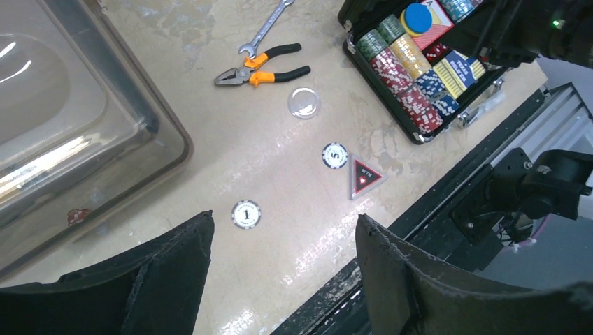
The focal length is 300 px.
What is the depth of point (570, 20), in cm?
26.4
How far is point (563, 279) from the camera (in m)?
0.539
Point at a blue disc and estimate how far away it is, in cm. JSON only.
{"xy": [417, 15], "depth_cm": 48.0}
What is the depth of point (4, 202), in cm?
18.5
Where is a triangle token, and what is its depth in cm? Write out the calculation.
Pixel: (367, 178)
Opposite edges: (349, 177), (386, 177)
Apparent size = 386 - 349 = 37 px
True size ~ 6.0 cm
Distance = focal length * true size / apparent size = 300 * 6.0 / 37 = 48.6 cm
